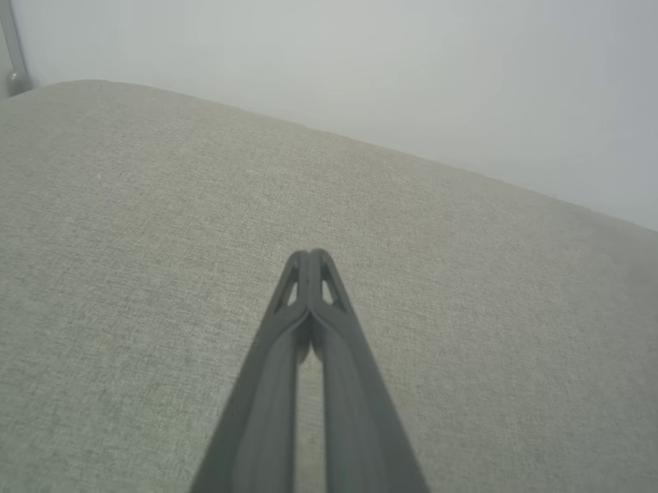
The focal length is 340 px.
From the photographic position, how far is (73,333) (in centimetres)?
17.5

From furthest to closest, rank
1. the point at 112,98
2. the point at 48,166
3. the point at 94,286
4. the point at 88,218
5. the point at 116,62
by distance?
the point at 116,62
the point at 112,98
the point at 48,166
the point at 88,218
the point at 94,286

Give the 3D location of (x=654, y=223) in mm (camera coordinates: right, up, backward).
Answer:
(718, 50, -706)

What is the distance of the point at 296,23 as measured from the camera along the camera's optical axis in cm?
55.5

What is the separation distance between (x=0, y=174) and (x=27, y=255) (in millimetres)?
106

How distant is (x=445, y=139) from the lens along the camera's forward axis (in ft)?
2.128

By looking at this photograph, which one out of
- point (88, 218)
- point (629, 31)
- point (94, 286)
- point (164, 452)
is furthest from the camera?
point (629, 31)

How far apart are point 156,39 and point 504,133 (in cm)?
68.2

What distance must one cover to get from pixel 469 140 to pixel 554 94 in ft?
0.520

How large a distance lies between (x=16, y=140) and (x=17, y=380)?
247mm

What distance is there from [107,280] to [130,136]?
0.192m

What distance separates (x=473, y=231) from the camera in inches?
13.28

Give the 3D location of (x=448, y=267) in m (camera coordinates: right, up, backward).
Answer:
(0.102, -0.018, -0.285)

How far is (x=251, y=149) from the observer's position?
0.362 m

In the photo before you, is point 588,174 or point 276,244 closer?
point 276,244

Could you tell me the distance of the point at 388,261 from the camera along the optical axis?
0.272 meters

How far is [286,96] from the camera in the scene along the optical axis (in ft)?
2.078

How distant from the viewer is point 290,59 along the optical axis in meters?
0.591

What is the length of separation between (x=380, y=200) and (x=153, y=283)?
22.1cm

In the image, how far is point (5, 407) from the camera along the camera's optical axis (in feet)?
0.480

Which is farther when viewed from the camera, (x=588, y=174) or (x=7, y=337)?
(x=588, y=174)

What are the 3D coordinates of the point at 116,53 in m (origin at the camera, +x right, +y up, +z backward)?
(-0.416, 0.379, -0.621)

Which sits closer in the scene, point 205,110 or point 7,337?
point 7,337
